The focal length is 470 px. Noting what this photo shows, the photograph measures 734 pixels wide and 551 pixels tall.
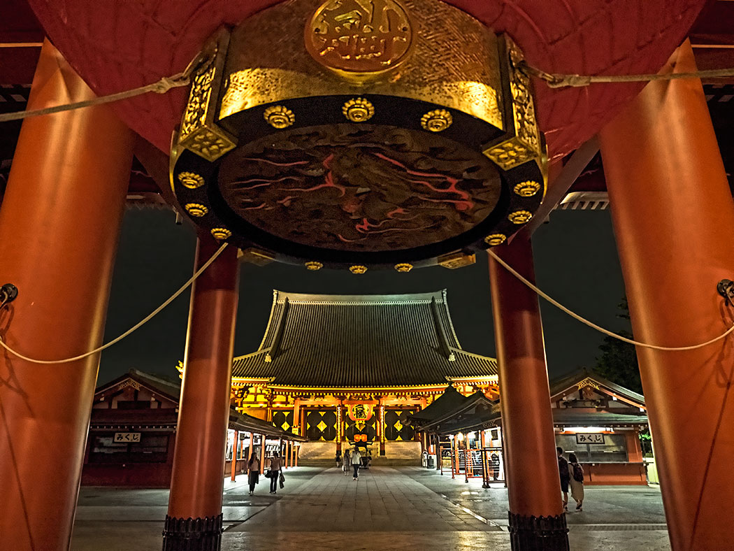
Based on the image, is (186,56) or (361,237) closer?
(186,56)

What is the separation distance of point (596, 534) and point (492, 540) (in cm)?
207

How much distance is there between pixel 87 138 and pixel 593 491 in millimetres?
18028

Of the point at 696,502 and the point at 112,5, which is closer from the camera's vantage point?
the point at 112,5

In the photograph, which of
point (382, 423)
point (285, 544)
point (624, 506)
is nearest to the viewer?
point (285, 544)

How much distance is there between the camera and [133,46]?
1.78m

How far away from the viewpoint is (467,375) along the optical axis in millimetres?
27859

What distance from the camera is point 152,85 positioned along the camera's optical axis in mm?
1692

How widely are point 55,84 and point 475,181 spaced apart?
274 centimetres

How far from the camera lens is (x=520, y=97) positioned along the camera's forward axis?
5.27ft

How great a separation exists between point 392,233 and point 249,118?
1.08 meters

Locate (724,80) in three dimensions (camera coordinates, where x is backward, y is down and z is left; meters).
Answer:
(-3.95, -1.65, -3.02)

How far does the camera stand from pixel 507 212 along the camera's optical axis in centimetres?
196

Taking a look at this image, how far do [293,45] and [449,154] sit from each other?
26.8 inches

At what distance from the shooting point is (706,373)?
2432 mm

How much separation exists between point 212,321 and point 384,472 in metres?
21.5

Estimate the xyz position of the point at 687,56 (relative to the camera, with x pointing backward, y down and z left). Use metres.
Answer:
(-3.07, -1.43, -2.10)

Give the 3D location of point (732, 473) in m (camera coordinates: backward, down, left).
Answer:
(-2.28, 0.96, -1.79)

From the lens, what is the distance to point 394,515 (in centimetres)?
1062

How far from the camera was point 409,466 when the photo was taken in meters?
29.5

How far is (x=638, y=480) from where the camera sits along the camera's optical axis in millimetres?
17688

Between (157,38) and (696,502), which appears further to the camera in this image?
(696,502)

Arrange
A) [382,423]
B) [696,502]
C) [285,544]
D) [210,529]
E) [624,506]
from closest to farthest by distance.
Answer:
[696,502] → [210,529] → [285,544] → [624,506] → [382,423]
